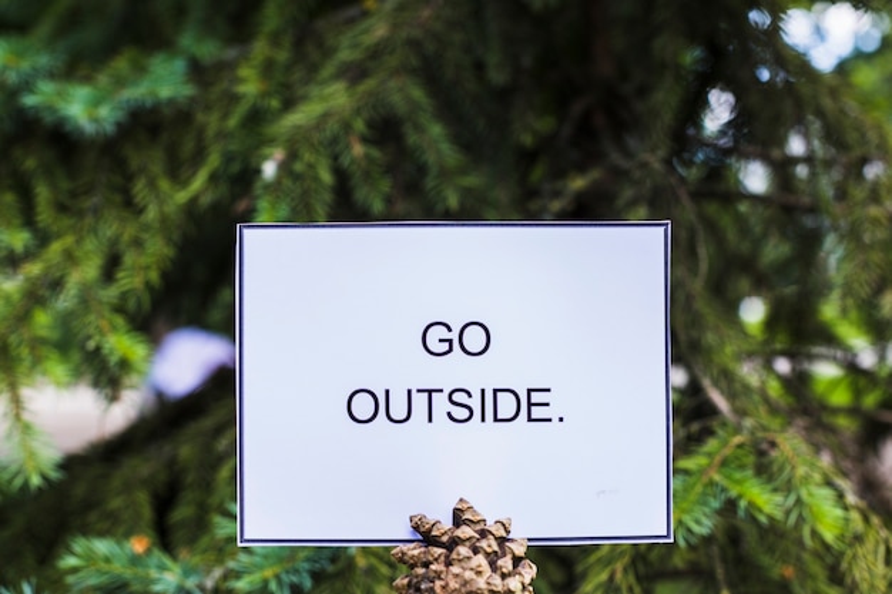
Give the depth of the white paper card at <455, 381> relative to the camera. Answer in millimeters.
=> 462
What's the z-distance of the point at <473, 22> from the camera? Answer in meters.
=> 0.656
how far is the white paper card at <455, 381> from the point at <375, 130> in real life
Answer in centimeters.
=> 23.4
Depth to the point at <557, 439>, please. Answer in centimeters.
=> 46.4
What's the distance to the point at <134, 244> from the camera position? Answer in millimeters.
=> 622
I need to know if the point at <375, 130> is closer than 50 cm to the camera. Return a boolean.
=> False
